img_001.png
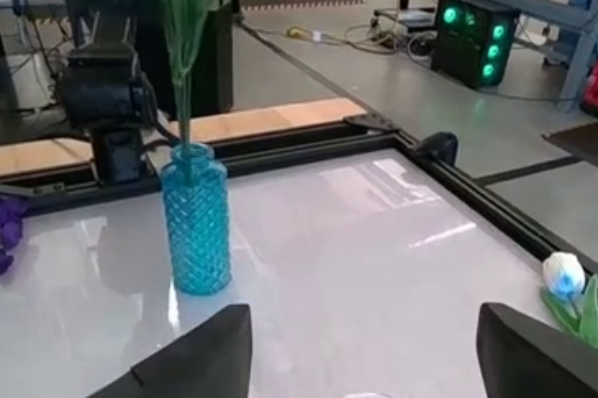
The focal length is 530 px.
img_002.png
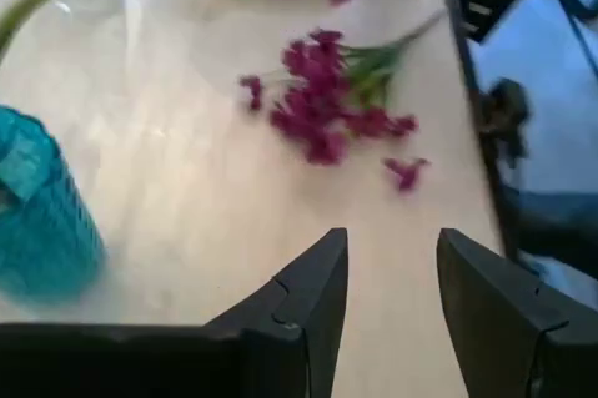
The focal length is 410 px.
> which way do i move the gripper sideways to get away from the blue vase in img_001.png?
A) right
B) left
A
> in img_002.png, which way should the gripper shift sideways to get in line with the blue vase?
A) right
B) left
B
